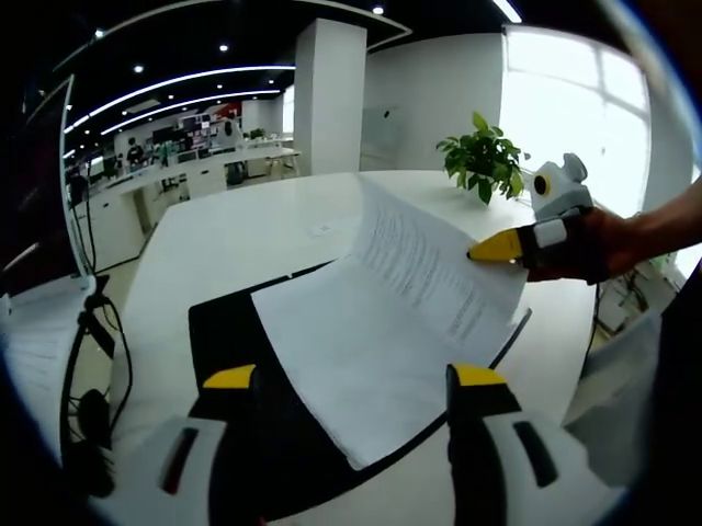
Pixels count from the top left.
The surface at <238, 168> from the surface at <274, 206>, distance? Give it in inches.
It comes to 161.5 in.
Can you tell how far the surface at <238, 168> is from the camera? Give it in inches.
151.4 in.
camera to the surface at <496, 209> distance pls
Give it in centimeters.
Depth: 82.3 cm.
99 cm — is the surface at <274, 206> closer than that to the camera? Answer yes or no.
Yes.
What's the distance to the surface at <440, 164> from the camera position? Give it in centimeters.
Its depth is about 257.0 cm.
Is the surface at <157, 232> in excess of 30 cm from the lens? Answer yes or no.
Yes.
